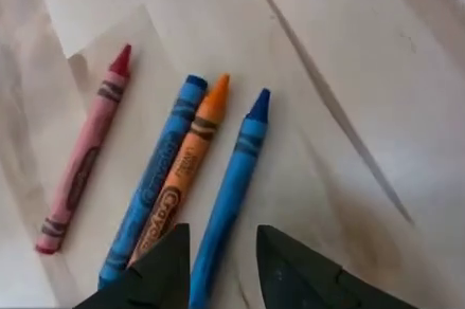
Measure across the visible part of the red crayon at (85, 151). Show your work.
Physical size ≈ 9.2 cm
Opposite edges: (43, 253), (129, 46)
Size in the image = √((129 - 43)² + (253 - 46)²) = 224 px
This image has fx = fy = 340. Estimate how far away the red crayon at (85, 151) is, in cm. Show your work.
Depth = focal length · physical size / size in the image = 340 · 9.2 / 224 = 14.0 cm
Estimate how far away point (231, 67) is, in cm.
12.6
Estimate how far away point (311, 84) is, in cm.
11.5
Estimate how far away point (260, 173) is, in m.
0.12
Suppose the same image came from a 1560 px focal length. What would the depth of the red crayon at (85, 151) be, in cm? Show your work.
Depth = focal length · physical size / size in the image = 1560 · 9.2 / 224 = 64.1 cm
